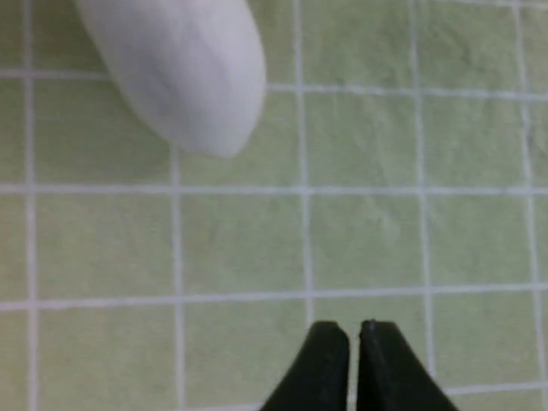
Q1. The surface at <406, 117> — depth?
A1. 10.7 inches

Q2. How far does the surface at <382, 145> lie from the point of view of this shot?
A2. 10.6 inches

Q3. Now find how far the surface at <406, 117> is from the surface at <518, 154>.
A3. 2.0 inches

